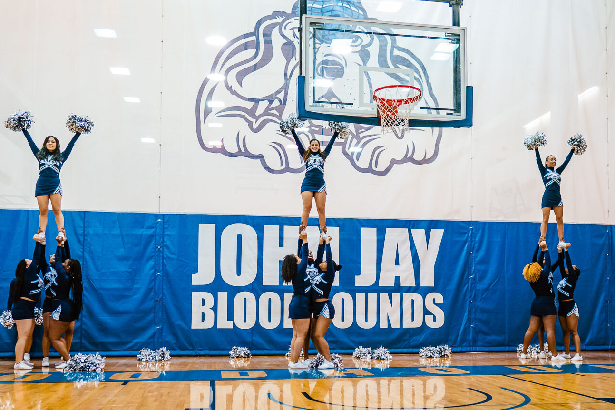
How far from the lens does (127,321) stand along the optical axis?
996cm

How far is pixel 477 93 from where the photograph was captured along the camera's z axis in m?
11.4

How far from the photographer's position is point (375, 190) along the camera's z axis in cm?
1094

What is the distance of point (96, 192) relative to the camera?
10.1 m

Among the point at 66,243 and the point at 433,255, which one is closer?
the point at 66,243

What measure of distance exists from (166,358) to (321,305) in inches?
116

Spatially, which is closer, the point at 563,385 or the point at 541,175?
the point at 563,385

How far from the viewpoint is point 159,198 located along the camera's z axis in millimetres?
10316

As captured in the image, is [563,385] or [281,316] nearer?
[563,385]

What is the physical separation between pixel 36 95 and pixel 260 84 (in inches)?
156

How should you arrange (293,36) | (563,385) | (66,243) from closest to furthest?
(563,385) → (66,243) → (293,36)

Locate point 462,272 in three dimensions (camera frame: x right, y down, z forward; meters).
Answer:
(3.01, 1.31, 11.06)

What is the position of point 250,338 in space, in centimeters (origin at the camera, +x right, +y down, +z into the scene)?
(-101, 238, 1025)

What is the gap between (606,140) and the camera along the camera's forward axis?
11.7 metres

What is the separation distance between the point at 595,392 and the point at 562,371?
5.91 ft

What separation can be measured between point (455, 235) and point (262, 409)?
6.61 meters

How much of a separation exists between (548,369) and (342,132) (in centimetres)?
473

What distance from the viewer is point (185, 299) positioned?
1018 cm

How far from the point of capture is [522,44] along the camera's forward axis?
1163cm

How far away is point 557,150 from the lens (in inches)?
452

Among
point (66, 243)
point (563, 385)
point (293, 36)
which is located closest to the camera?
point (563, 385)

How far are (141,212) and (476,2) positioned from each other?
7834mm

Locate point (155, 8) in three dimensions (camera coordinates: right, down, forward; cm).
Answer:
(-283, -364, 1057)
